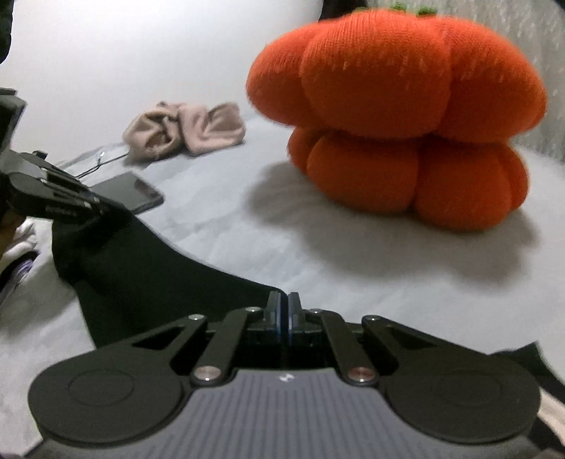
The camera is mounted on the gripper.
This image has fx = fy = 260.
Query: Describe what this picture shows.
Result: Orange pumpkin-shaped plush items sit on a pale sheet near dark fabric, with a black gripper in the foreground and another black device reaching in from the left.
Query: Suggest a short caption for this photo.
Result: Gripper over a cloth-covered bed
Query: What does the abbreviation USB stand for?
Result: Universal Serial Bus
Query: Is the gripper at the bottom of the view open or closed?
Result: The gripper looks closed, with its fingers together in the middle.
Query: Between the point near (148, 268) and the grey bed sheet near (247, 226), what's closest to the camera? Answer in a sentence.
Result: Of the point near (148, 268) and the grey bed sheet near (247, 226), the shallower in depth is the point near (148, 268).
